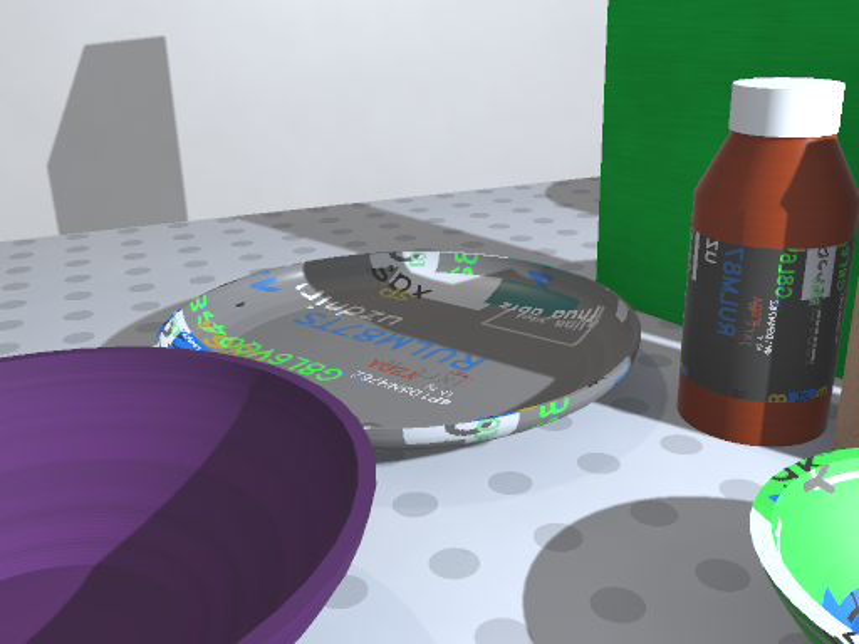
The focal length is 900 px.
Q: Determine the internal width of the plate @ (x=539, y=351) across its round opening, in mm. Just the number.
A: 170
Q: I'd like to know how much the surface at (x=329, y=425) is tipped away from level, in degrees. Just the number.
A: 72
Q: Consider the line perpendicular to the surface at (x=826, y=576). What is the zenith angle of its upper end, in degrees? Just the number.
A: 53
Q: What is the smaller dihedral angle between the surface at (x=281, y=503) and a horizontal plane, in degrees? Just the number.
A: 44
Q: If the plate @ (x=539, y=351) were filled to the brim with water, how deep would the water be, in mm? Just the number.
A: 15
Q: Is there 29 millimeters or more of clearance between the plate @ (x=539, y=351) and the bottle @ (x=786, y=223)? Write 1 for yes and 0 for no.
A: 0
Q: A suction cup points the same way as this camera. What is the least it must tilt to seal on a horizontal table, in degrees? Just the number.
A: 69
